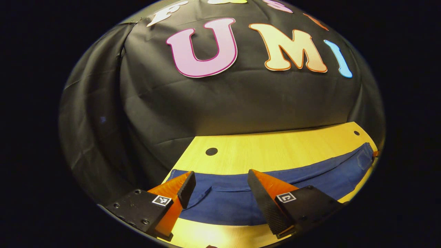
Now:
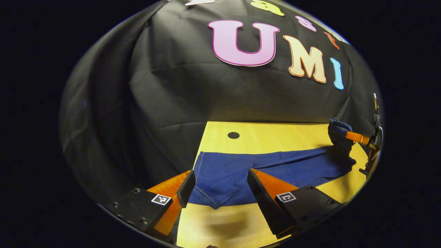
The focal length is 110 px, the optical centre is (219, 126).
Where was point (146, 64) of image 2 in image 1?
[132, 90]
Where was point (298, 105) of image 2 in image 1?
[293, 108]
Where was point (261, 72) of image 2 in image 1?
[229, 77]
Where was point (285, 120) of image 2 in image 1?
[280, 128]
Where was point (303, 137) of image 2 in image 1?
[301, 149]
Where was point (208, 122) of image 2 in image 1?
[195, 138]
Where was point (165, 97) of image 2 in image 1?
[152, 118]
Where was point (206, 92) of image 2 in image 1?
[182, 109]
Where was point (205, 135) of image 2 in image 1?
[185, 153]
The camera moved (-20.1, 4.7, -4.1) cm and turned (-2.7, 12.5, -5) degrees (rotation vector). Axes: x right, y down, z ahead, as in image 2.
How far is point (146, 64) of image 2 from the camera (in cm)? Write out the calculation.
In image 1: (132, 90)
Lens distortion: too large to triangulate
Estimated depth ≈ 35.5 cm
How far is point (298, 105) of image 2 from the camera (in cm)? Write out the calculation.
In image 1: (293, 108)
Lens distortion: too large to triangulate
Estimated depth ≈ 48.1 cm
